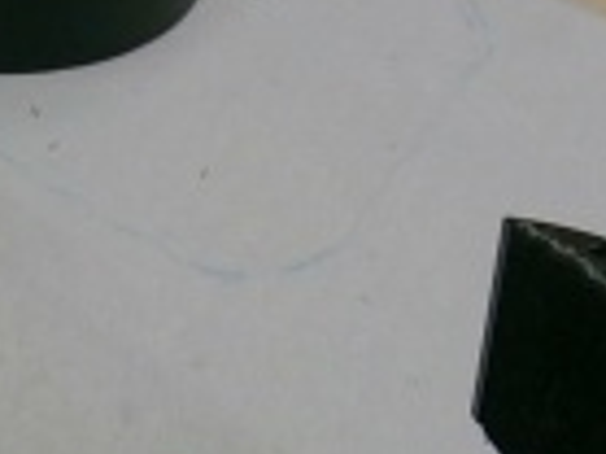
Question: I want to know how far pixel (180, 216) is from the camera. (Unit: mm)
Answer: 238 mm

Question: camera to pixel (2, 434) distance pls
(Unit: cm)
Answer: 18.0 cm

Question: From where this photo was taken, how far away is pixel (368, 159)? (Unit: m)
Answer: 0.274 m

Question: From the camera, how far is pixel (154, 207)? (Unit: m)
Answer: 0.238 m

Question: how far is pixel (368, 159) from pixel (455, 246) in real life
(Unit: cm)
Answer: 3.6 cm

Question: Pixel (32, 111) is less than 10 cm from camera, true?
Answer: nope

